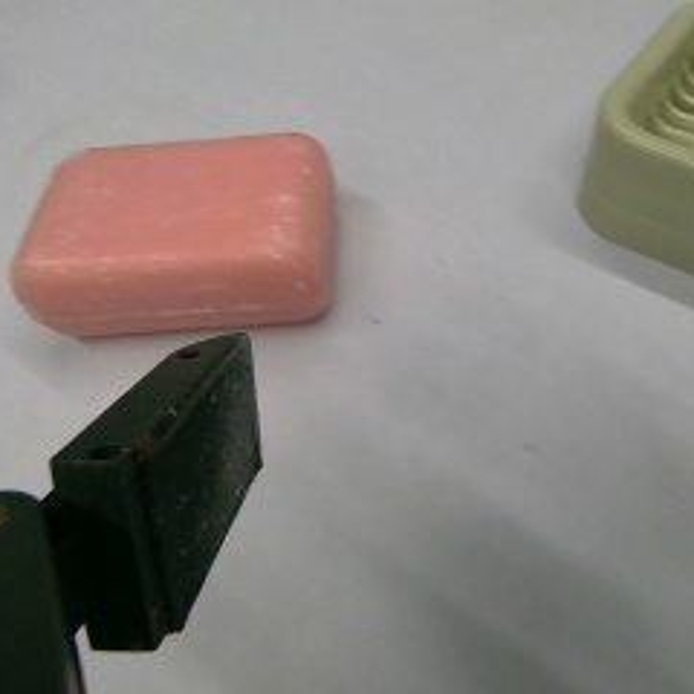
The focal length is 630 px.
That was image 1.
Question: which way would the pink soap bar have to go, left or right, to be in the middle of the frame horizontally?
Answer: right

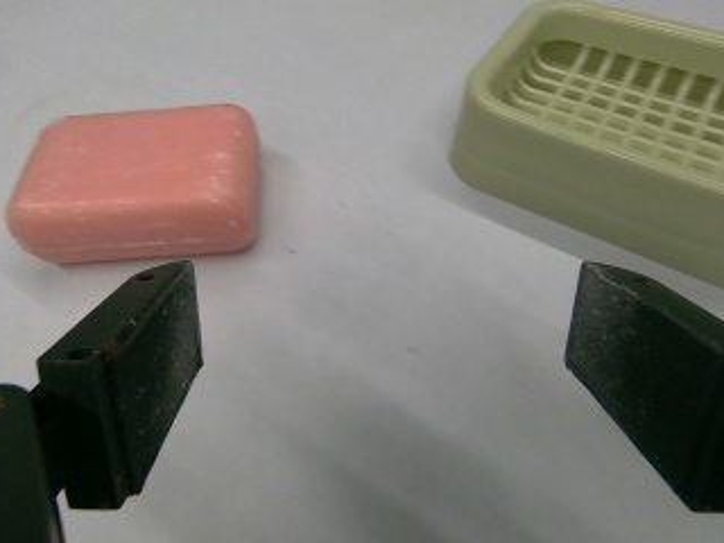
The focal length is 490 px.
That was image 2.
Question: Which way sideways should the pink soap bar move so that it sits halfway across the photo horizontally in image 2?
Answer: right

